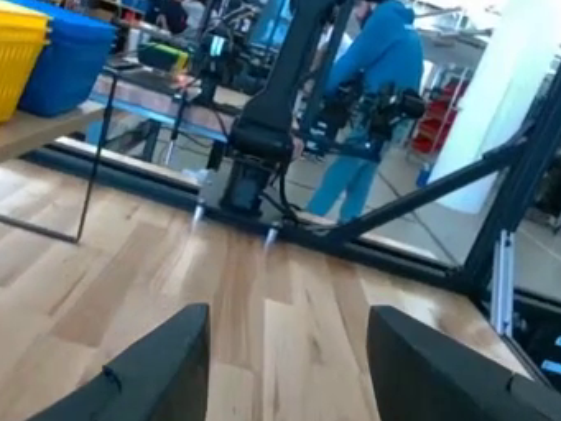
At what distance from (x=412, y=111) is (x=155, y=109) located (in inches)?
33.66

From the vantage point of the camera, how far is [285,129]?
752 millimetres

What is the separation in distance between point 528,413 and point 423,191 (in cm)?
72.7

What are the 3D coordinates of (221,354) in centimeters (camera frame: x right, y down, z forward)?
(-5.0, 12.1, 44.1)

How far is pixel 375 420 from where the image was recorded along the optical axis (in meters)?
0.425

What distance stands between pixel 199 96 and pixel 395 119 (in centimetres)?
70.8

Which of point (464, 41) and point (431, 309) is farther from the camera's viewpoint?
point (464, 41)

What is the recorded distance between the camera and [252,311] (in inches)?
20.90

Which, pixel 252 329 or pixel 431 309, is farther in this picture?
pixel 431 309

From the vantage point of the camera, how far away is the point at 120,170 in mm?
787

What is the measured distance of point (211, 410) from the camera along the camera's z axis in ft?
1.217

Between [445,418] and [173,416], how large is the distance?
38 millimetres

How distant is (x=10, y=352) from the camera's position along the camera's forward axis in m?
0.355

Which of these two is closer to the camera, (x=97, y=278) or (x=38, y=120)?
(x=38, y=120)

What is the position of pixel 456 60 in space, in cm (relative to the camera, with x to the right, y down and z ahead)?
(136.1, -116.6, 428.4)

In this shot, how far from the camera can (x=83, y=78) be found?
0.406 m

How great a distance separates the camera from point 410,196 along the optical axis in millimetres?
772

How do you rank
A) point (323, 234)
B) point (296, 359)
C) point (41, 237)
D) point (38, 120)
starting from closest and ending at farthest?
point (38, 120) → point (296, 359) → point (41, 237) → point (323, 234)

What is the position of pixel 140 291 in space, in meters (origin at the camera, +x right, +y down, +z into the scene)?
(-0.133, 0.077, 0.495)

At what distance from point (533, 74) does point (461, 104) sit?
19.69 inches

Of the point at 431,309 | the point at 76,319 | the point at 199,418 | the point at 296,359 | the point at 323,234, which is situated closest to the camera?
the point at 199,418

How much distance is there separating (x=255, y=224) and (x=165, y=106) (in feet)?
3.912

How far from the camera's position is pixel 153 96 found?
1815 millimetres
